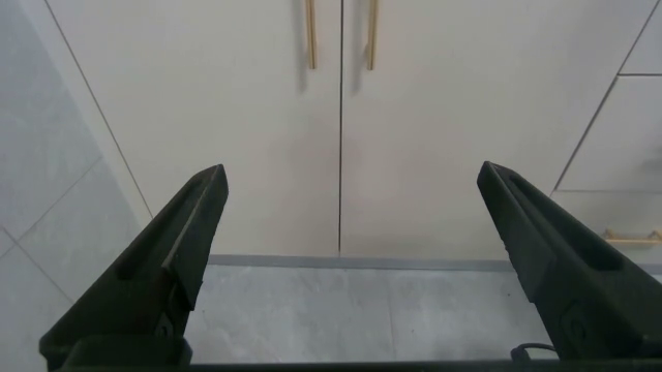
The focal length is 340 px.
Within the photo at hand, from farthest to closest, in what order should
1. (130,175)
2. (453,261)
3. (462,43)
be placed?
(453,261) > (130,175) > (462,43)

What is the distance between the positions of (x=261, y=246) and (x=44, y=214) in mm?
392

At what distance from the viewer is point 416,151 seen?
0.587 meters

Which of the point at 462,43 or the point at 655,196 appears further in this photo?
the point at 655,196

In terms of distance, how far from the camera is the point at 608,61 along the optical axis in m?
0.477

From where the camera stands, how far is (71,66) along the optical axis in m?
0.515

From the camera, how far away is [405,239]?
73.5 centimetres

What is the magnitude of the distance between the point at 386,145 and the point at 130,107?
1.417ft

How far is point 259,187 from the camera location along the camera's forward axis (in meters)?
0.653

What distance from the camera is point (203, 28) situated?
47.0 centimetres

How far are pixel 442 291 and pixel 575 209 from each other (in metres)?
0.348

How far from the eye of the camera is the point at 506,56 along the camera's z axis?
478mm

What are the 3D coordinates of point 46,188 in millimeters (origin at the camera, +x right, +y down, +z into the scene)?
(-456, -1, 536)

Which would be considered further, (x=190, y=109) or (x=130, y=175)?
(x=130, y=175)

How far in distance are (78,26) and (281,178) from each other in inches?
14.86

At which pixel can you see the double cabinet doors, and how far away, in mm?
(341, 123), 557 mm

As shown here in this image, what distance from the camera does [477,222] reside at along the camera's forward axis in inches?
27.28

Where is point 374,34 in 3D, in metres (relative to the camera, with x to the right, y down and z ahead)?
(0.062, -0.211, 0.459)
